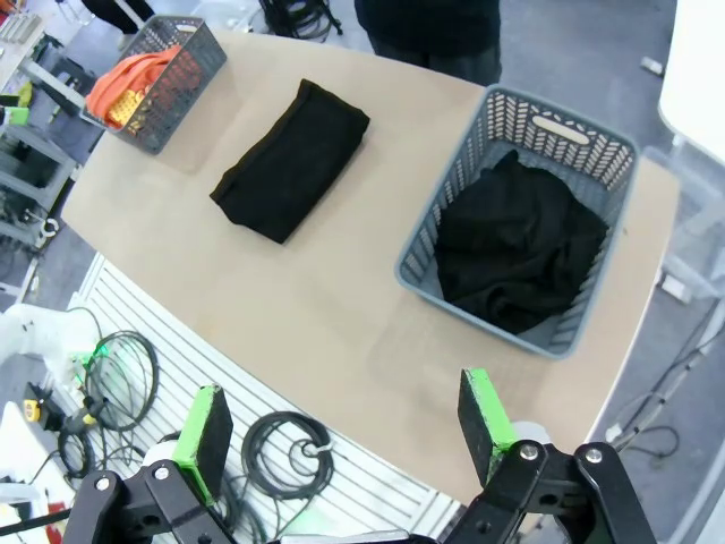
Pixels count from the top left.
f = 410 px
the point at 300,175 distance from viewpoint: 24.8 in
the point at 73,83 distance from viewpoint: 91.6 in
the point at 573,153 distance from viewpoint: 20.6 in
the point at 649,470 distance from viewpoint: 44.6 in
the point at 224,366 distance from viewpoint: 31.2 in
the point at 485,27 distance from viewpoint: 27.8 in
